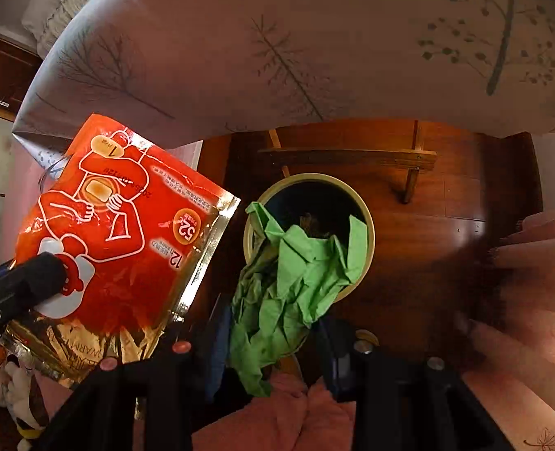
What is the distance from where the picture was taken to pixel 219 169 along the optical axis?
601mm

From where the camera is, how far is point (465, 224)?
0.52 metres

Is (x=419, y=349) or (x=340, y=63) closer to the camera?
(x=340, y=63)

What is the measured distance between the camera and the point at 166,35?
0.08 meters

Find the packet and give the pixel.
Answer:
(119,231)

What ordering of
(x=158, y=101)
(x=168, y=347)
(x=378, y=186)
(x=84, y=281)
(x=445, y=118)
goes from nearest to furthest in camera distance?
(x=168, y=347), (x=84, y=281), (x=445, y=118), (x=158, y=101), (x=378, y=186)

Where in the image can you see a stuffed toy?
(25, 394)

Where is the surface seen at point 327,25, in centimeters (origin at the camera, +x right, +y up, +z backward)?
(2.1, 8.3, -7.8)

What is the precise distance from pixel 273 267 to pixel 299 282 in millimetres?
16

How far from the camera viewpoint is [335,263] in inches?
3.59

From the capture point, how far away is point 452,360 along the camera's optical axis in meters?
0.48

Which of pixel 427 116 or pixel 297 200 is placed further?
pixel 297 200

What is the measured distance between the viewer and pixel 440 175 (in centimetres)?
55.4

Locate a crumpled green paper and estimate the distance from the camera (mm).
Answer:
(291, 276), 88 mm

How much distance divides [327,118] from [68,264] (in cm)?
18.1

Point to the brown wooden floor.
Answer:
(434, 239)

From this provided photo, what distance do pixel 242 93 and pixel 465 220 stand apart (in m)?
0.64

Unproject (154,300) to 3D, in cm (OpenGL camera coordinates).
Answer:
(-6.7, -4.1, -12.2)

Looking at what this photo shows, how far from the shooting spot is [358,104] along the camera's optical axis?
0.453 feet

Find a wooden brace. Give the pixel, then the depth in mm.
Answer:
(353, 155), 498 mm

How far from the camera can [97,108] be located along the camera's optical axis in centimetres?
14.6

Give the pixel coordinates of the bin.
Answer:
(369, 222)

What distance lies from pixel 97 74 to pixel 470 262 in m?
0.75
